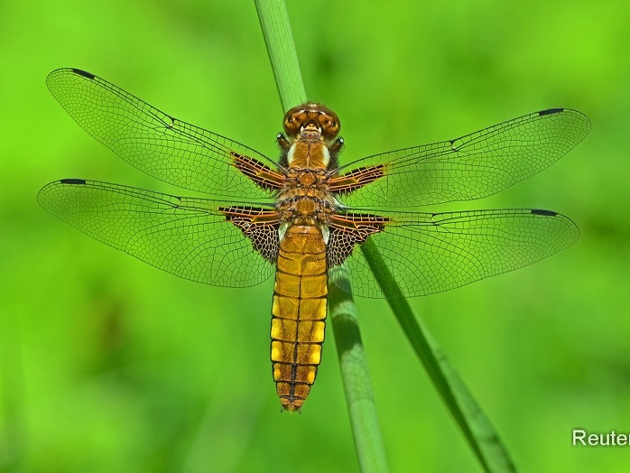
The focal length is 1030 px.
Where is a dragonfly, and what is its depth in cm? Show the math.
Location: (309, 208)
Edge pixels: (38, 195), (575, 227)
Span in pixels = sqrt((575 - 38)^2 + (227 - 195)^2) = 538 px
Real span ≈ 7.4 cm
Distance from the camera = focal length * real span / span in pixels = 1030 * 7.4 / 538 = 14.2 cm
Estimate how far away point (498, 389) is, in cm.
15.8
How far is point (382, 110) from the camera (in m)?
0.178
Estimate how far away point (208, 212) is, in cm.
14.1
